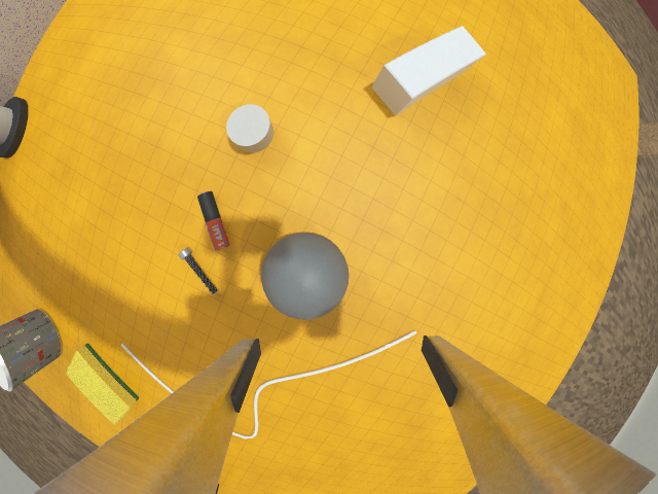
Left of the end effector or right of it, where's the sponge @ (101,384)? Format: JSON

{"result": "left"}

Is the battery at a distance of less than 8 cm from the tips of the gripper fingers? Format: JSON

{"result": false}

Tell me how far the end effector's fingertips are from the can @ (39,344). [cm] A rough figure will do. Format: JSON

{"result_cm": 38}

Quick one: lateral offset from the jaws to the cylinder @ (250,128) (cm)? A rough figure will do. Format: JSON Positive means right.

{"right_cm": -7}

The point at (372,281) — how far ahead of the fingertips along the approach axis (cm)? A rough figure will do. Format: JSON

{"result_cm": 14}

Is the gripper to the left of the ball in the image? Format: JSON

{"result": false}

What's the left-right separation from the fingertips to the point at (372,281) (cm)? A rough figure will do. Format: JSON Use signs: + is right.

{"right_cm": 3}

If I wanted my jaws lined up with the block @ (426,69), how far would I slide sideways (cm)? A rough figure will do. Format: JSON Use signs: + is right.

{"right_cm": 7}

